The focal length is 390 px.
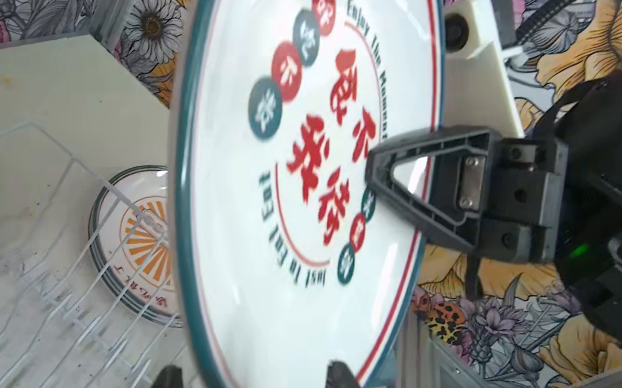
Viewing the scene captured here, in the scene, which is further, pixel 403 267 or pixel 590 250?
pixel 590 250

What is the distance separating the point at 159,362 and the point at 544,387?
0.695 meters

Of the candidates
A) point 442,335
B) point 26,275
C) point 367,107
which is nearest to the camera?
point 367,107

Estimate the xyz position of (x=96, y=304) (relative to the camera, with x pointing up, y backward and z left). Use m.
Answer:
(-0.104, -0.368, 0.216)

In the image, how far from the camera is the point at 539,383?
772mm

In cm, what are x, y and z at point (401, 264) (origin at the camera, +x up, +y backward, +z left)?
(-3.5, -22.4, -4.7)

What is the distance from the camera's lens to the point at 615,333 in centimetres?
29.9

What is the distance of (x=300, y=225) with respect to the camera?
0.483ft

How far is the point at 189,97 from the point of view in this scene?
81 millimetres

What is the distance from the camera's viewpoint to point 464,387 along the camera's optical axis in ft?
2.496

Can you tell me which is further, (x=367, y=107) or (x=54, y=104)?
(x=54, y=104)

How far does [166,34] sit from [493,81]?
58.6cm

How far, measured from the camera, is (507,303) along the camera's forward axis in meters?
0.719

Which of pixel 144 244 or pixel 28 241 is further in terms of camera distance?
pixel 144 244

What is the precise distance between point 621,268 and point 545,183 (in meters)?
0.108

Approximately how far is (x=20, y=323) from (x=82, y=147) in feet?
0.743

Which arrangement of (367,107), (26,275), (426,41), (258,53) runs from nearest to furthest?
(258,53)
(367,107)
(426,41)
(26,275)

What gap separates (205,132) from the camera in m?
0.090

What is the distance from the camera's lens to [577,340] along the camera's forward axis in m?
0.716

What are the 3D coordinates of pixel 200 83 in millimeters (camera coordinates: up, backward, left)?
(23, -83, 25)

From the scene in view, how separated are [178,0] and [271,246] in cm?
62.5

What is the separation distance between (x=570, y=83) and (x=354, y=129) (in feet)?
1.674

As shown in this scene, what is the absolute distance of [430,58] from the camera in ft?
0.721
